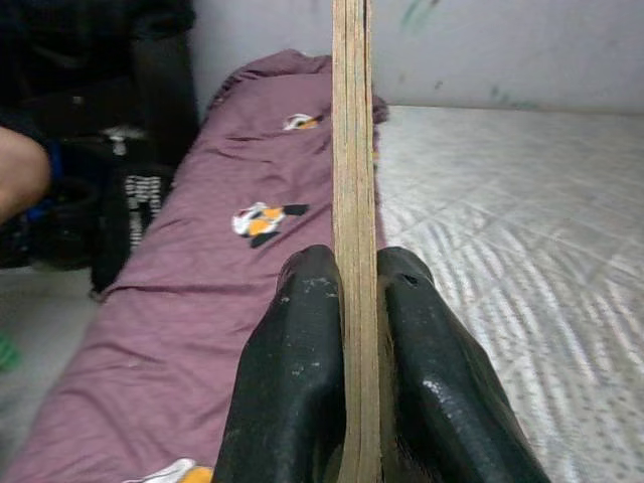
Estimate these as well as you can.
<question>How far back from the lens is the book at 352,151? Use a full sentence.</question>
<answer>The image puts the book at 352,151 at a depth of 9.2 cm.</answer>
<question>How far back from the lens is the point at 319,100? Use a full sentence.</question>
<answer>The image puts the point at 319,100 at a depth of 111.8 cm.</answer>
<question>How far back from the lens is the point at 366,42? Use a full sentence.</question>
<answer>The image puts the point at 366,42 at a depth of 10.0 cm.</answer>
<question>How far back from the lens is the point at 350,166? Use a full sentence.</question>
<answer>The image puts the point at 350,166 at a depth of 9.0 cm.</answer>
